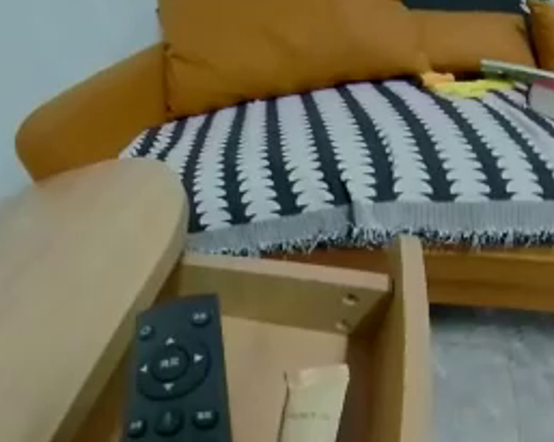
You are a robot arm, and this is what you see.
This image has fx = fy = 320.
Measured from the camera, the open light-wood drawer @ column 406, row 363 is 16.6 cm away.
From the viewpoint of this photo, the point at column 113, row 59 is 93.7 cm away.
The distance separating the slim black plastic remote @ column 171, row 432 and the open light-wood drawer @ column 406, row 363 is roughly 13.0 cm.
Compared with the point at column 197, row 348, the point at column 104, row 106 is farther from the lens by 42.7 cm.
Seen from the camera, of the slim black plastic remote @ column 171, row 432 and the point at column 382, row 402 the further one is the point at column 382, row 402.
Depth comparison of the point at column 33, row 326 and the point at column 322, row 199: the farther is the point at column 322, row 199.
